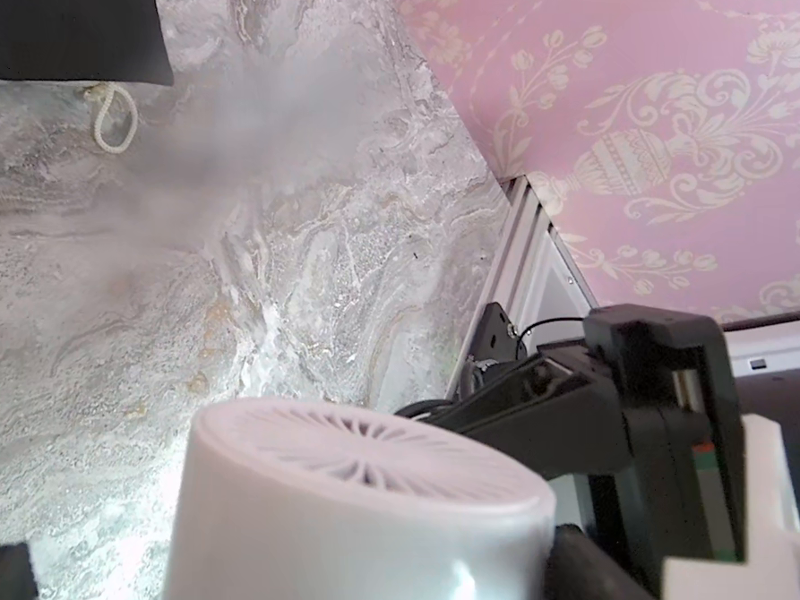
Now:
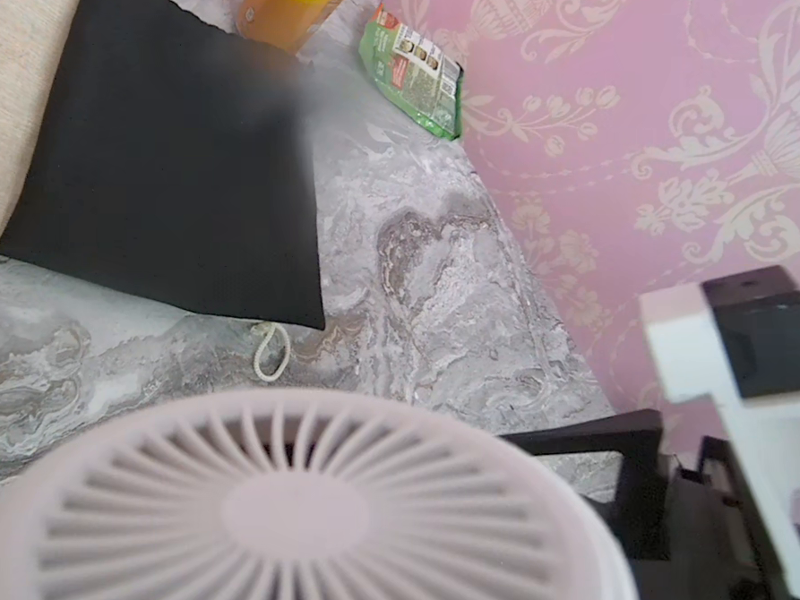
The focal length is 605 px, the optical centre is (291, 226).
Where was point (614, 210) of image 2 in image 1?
out of view
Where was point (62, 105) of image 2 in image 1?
out of view
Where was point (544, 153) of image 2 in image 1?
out of view
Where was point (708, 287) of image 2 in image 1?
moved
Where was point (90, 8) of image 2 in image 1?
out of view
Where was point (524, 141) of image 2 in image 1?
out of view
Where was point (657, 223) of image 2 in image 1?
out of view
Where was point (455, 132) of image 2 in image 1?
out of view
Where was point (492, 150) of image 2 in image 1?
out of view
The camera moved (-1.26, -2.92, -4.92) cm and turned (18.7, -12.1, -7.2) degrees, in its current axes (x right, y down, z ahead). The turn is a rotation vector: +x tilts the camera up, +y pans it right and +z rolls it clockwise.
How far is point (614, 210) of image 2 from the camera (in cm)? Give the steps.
In image 1: out of view, so can't triangulate
Depth ≈ 68.9 cm
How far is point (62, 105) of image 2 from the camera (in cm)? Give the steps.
In image 1: out of view, so can't triangulate
Depth ≈ 39.1 cm
